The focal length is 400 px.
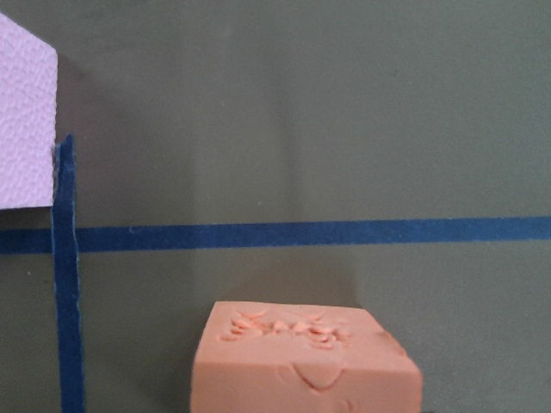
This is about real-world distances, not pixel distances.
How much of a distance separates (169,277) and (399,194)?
3.95 inches

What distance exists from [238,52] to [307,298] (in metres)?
0.104

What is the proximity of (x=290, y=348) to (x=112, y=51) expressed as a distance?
0.130 meters

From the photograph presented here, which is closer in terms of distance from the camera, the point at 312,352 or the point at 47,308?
the point at 312,352

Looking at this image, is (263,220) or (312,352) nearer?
(312,352)

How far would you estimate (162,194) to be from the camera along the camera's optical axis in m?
0.160

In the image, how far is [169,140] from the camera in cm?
16.0

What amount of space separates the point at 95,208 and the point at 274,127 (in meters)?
0.078

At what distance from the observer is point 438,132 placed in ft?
0.541

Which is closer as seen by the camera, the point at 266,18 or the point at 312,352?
the point at 312,352

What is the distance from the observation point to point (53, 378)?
161 millimetres

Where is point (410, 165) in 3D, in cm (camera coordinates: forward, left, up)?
(16.5, -5.6, 1.8)

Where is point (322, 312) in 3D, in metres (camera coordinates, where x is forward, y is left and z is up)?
(0.155, -0.018, -0.041)

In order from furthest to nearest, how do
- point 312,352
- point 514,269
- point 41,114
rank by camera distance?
point 514,269
point 41,114
point 312,352

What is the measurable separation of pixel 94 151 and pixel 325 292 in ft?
0.359

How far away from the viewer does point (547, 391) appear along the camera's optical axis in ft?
0.567

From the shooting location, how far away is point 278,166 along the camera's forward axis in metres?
0.162

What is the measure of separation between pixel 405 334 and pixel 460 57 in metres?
0.117

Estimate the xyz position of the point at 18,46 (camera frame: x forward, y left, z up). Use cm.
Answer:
(12.8, 8.3, 5.2)

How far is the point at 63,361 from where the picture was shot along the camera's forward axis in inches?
6.33

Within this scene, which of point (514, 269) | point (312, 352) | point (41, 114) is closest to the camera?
point (312, 352)

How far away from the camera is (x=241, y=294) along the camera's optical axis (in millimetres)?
164

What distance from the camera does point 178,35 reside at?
0.158 meters
